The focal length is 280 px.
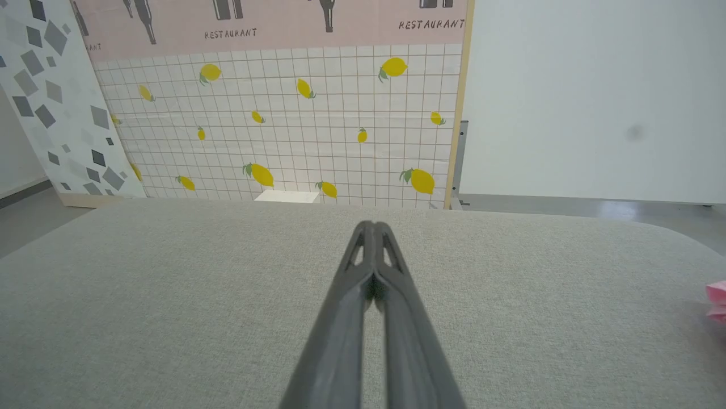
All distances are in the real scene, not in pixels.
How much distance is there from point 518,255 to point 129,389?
40.6 cm

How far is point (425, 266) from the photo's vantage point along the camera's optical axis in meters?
0.326

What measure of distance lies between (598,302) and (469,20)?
29.18 inches

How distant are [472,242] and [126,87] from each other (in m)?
1.242

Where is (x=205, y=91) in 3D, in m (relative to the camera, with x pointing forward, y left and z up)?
(0.929, 0.528, 0.376)

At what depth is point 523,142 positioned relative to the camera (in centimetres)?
100.0

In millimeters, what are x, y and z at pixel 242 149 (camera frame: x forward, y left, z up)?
(1012, 436, 194)

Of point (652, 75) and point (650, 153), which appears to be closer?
point (652, 75)

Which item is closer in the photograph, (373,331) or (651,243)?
(373,331)

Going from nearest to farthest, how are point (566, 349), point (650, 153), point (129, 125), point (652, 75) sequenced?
point (566, 349), point (652, 75), point (650, 153), point (129, 125)

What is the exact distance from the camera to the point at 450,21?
73.7 cm

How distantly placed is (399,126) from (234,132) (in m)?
0.575

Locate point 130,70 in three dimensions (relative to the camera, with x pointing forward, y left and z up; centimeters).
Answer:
(93.4, 80.1, 45.8)

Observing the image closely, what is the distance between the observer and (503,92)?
36.90 inches

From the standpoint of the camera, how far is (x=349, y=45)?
2.633 ft

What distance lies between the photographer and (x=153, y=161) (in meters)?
1.104

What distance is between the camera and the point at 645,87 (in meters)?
0.858

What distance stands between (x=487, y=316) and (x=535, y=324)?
0.137ft

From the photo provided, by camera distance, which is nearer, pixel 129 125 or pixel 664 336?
pixel 664 336

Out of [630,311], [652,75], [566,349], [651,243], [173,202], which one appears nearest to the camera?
[566,349]

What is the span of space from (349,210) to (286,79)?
0.613m

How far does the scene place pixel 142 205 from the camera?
0.527 m

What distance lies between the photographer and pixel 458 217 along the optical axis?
1.440ft
